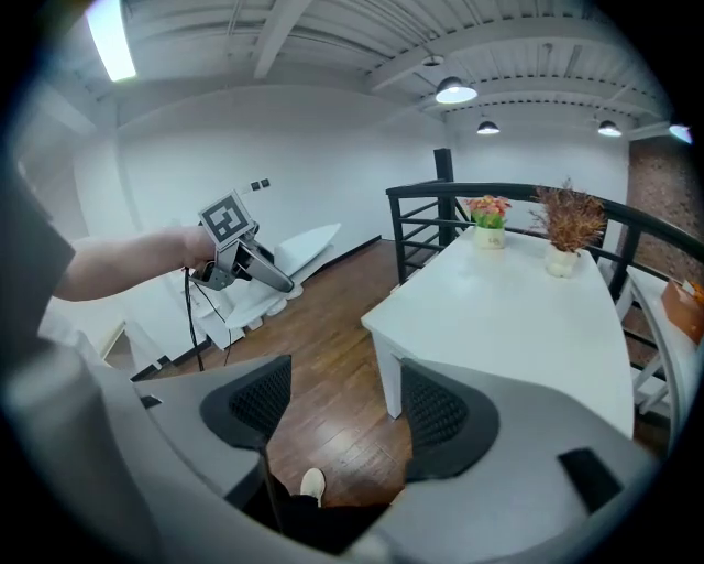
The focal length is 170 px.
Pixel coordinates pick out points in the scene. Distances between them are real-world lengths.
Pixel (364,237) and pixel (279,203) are 157 centimetres apart.
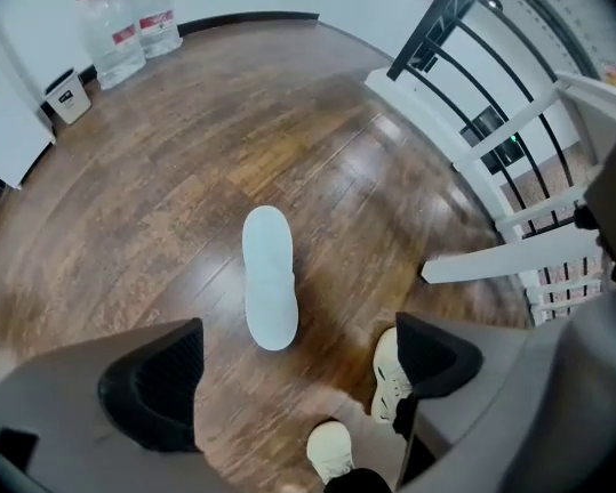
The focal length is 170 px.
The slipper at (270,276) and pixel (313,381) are 28 centimetres apart.
